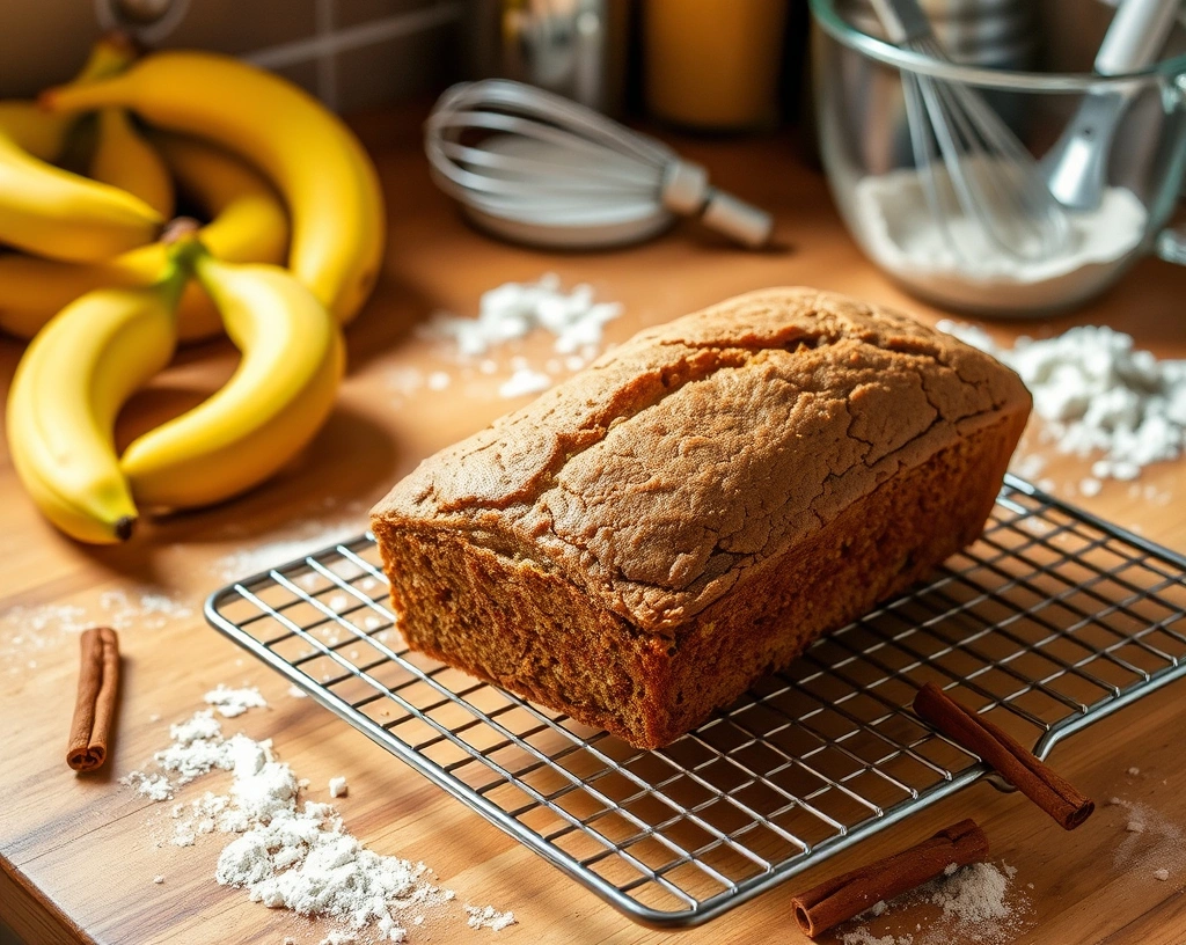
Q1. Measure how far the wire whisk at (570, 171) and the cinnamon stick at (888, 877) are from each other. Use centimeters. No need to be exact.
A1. 48 cm

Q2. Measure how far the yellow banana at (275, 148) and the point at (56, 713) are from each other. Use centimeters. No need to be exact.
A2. 32 cm

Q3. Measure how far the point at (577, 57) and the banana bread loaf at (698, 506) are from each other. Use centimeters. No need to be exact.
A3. 46 cm

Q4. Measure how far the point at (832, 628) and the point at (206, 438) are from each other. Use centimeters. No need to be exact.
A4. 24 cm

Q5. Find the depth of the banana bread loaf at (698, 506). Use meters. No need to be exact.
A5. 0.70 m

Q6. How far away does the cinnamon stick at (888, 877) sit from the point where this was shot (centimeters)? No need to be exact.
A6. 67 cm

